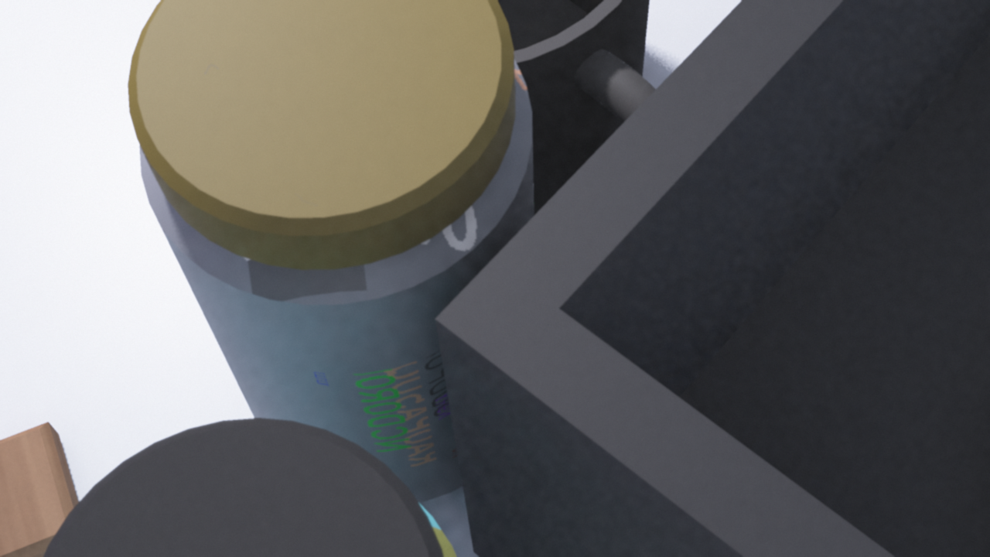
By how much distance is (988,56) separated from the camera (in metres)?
0.37

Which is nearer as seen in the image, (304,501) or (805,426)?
(304,501)

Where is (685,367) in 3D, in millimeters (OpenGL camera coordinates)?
(43, -20, -317)

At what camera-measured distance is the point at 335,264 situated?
22.3 centimetres

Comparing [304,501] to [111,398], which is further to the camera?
[111,398]

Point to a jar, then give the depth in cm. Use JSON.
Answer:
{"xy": [336, 198], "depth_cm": 21.5}

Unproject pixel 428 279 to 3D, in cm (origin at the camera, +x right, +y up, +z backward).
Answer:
(-1.1, 0.0, -23.1)

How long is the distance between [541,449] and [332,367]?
4.7cm

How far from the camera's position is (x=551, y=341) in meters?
0.21

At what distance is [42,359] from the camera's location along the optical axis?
34.6cm

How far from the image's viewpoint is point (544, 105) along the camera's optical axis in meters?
0.31

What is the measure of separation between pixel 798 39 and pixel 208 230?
10.2 cm

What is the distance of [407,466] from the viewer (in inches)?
11.74

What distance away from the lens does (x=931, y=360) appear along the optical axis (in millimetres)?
334

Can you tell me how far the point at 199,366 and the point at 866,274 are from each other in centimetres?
16.4

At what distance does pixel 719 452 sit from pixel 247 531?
0.223 ft

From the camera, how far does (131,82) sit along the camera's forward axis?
0.23m
